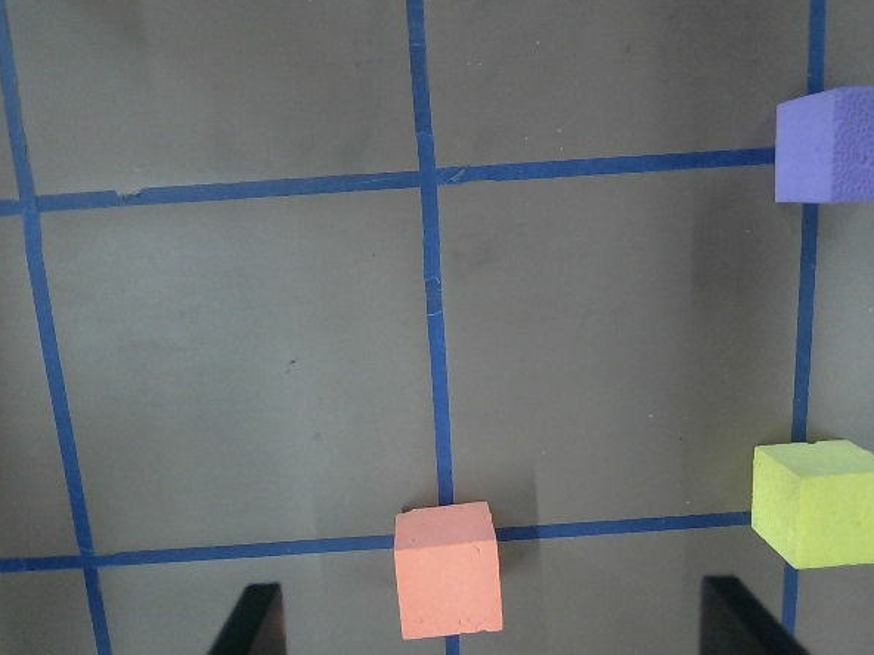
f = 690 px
is the block at <826, 496> left of the jaws
Format: JSON
Answer:
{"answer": false}
What distance along the pointing axis separates the jaws from the block at <826, 496>? (in cm) Format: JSON
Answer:
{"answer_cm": 23.7}
